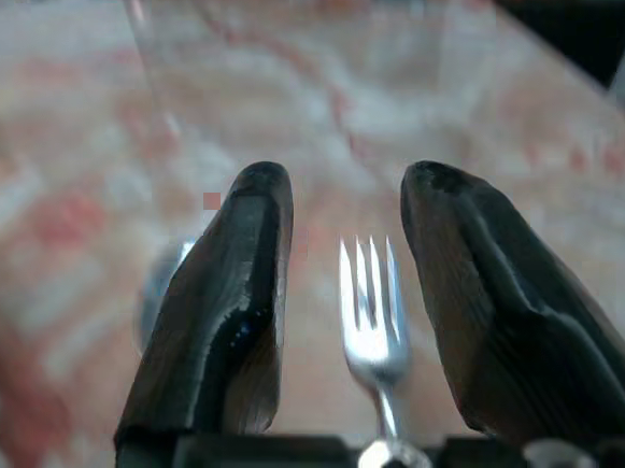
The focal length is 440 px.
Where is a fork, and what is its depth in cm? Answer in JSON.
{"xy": [371, 309], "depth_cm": 17.1}
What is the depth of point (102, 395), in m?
0.15
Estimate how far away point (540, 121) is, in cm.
28.6
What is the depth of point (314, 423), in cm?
13.9
